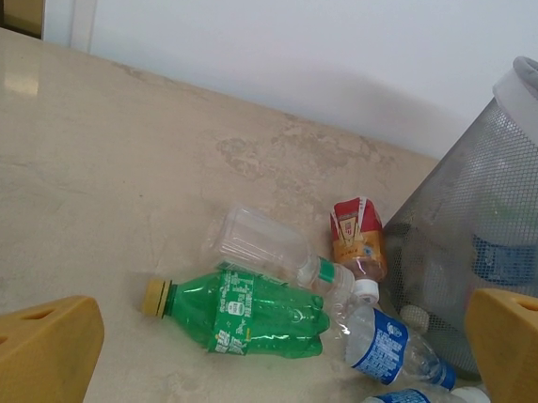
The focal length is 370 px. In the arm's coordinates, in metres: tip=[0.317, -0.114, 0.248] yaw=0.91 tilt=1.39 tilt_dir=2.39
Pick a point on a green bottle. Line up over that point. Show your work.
Green bottle: at (236, 313)
Going straight down, the gripper lands: below the image
Error right in the image: about 0.052 m
Error up in the image: about 0.117 m
Image right, in the arm's axes = (cos(yaw), sin(yaw)) = (cos(0.91), sin(0.91)) = (0.614, 0.790)
Image up, in the arm's axes = (-sin(yaw), cos(yaw)) = (-0.790, 0.614)
Move = error right * image right + error up * image up = 0.052 * (0.614, 0.790) + 0.117 * (-0.790, 0.614) = (-0.061, 0.113) m
New position = tip + move = (0.317, -0.114) + (-0.061, 0.113) = (0.256, -0.001) m
Length of the move = sqrt((-0.061)^2 + 0.113^2) = 0.128 m
Lined up before moving (within 0.02 m)? 0.128 >= 0.02, so no
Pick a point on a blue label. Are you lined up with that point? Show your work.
Blue label: at (382, 360)
Going straight down, the gripper lands: below the image
Error right in the image: about 0.201 m
Error up in the image: about 0.110 m
Image right, in the arm's axes = (cos(yaw), sin(yaw)) = (cos(0.91), sin(0.91)) = (0.614, 0.790)
Image up, in the arm's axes = (-sin(yaw), cos(yaw)) = (-0.790, 0.614)
Move = error right * image right + error up * image up = 0.201 * (0.614, 0.790) + 0.110 * (-0.790, 0.614) = (0.037, 0.226) m
New position = tip + move = (0.317, -0.114) + (0.037, 0.226) = (0.354, 0.112) m
Length of the move = sqrt(0.037^2 + 0.226^2) = 0.229 m
Lined up (within 0.02 m)? 0.229 >= 0.02, so no
